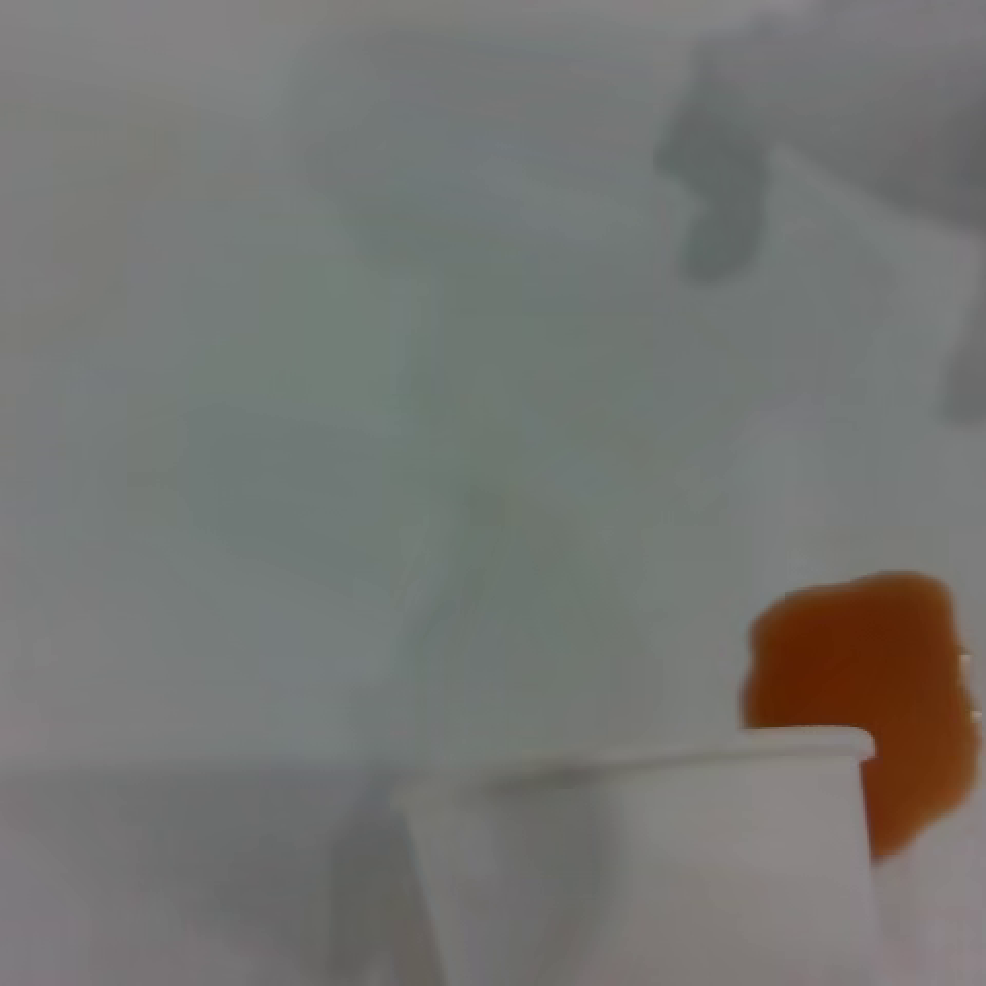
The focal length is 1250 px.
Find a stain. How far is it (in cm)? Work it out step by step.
Location: (874, 689)
Edge pixels: (834, 587), (892, 856)
Apparent size = √((892 - 834)² + (856 - 587)²) = 275 px
Physical size ≈ 5.2 cm
Distance = focal length · physical size / apparent size = 1250 · 5.2 / 275 = 23.6 cm
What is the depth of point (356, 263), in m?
0.28
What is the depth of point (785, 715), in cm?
24.0
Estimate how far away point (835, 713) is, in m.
0.24
